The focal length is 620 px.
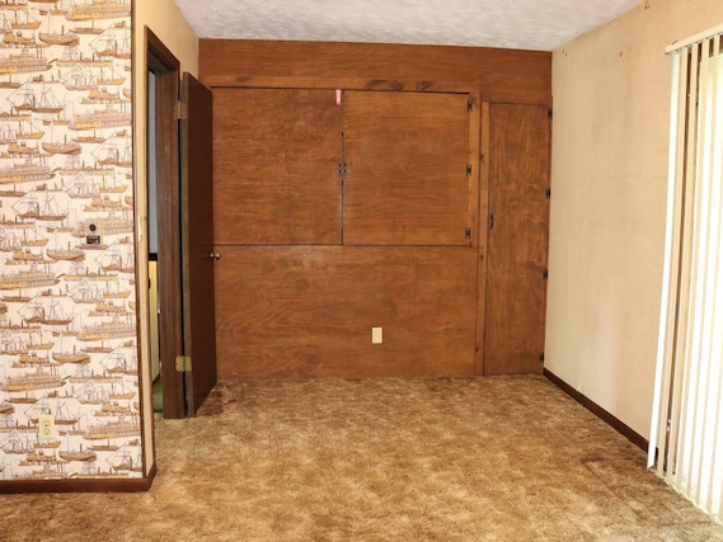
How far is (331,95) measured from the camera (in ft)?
14.6

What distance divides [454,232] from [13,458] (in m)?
3.11

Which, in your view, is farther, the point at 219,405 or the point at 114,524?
the point at 219,405

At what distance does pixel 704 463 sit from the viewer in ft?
8.72

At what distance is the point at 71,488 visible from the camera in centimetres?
283

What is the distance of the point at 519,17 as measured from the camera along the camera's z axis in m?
3.74

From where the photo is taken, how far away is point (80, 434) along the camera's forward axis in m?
2.82

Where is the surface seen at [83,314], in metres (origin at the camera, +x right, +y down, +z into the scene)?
(-1.25, 0.19, 2.78)

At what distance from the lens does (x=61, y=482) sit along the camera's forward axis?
2.82 m

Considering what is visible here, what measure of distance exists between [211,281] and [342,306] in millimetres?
960

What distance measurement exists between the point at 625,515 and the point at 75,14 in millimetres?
3191

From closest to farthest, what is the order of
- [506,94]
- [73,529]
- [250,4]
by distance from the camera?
[73,529], [250,4], [506,94]

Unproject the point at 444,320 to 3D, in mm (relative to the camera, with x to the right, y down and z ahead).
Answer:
(625, 375, 4655)

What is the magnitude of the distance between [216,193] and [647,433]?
124 inches

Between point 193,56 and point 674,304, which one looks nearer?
point 674,304

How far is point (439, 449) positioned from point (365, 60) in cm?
275

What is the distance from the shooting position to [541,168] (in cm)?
463

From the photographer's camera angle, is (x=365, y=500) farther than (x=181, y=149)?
No

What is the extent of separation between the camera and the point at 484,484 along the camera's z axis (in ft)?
9.56

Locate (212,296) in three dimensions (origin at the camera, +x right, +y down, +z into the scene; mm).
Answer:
(-1057, 181, 4400)

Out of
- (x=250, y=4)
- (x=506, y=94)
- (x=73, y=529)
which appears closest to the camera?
(x=73, y=529)

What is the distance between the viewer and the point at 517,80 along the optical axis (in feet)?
15.0

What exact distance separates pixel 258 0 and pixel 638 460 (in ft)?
10.6
